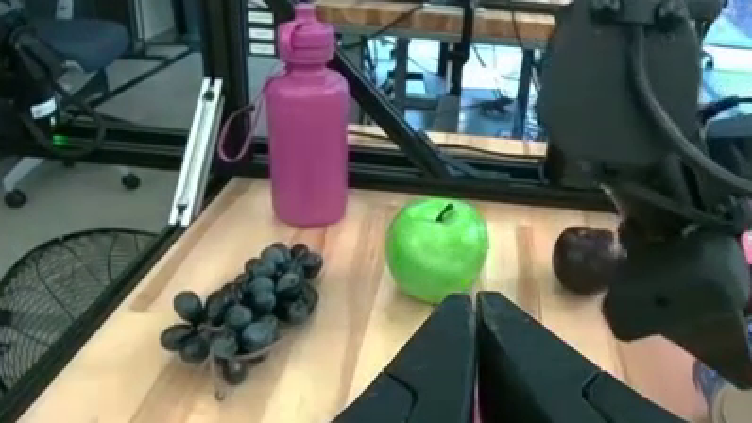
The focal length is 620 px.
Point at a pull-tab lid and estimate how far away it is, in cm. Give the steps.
Position in the image: (307, 36)
Edge pixels: (307, 4), (307, 63)
Apparent size = 63 - 4 = 59 px
Physical size ≈ 5.0 cm
Depth = focal length · physical size / apparent size = 620 · 5.0 / 59 = 52.5 cm
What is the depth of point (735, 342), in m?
0.303
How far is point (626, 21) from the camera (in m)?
0.228
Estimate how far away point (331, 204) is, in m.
0.574
